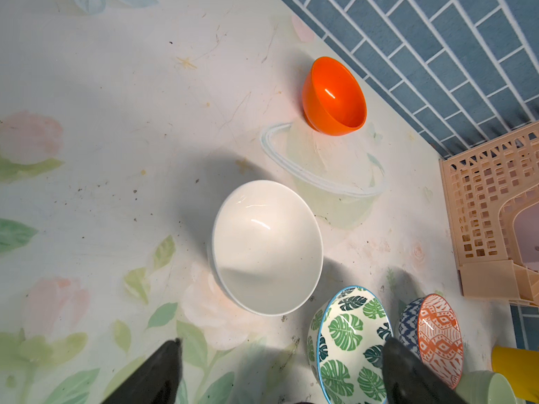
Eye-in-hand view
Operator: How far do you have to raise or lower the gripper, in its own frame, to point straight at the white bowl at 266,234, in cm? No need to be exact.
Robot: 6 cm down
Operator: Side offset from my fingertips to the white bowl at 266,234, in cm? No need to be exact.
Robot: 2 cm to the left
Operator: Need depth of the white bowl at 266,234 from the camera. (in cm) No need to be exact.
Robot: 28 cm
